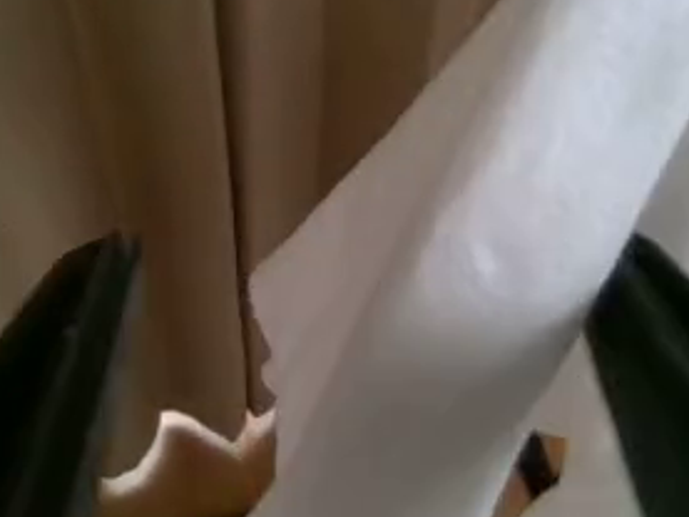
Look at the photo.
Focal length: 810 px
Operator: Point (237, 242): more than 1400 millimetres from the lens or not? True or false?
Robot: false
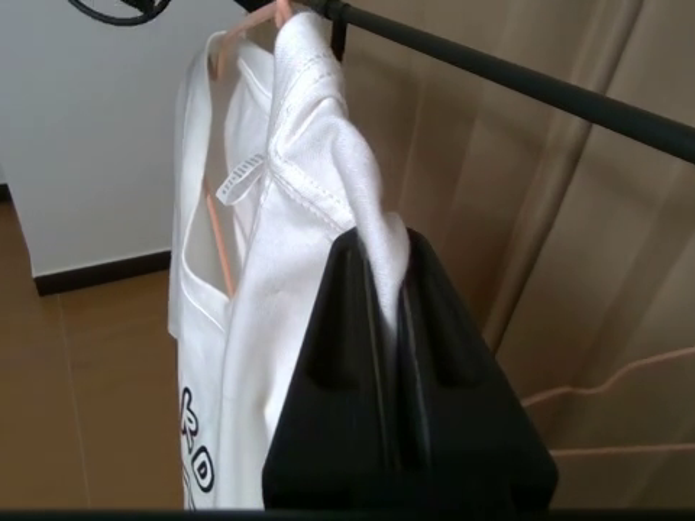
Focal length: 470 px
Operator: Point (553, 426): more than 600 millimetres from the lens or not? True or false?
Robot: true
